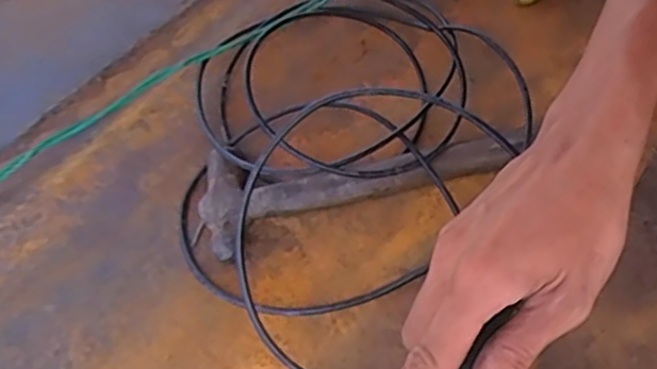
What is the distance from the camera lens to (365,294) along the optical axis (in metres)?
0.473

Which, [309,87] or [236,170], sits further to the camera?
[309,87]

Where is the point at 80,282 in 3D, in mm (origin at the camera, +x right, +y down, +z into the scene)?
(-172, 67, 512)

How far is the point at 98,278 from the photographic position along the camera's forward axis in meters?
0.513

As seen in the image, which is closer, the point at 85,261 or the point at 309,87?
the point at 85,261

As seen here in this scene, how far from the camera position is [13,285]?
1.702 feet

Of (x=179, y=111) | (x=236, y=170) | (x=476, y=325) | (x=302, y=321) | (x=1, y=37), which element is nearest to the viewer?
(x=476, y=325)

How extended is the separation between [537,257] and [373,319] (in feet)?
0.637

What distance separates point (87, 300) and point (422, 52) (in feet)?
1.086

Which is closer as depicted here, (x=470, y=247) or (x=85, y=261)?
(x=470, y=247)

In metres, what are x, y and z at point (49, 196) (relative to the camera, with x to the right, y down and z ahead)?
(-0.212, 0.007, 0.558)

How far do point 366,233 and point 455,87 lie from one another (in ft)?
0.440

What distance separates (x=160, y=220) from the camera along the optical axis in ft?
1.738

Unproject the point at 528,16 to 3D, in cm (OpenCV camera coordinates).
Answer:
(18.6, -15.6, 60.0)

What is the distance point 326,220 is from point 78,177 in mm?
203

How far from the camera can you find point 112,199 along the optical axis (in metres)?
0.549

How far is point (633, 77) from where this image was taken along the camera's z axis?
30.6cm

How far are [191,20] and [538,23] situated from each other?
0.322 meters

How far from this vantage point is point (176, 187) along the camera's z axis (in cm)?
54.9

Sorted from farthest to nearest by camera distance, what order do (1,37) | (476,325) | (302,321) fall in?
(1,37) > (302,321) > (476,325)

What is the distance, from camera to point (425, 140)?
0.538 metres

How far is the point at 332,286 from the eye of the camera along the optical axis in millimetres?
485

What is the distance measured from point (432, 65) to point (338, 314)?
0.819 feet
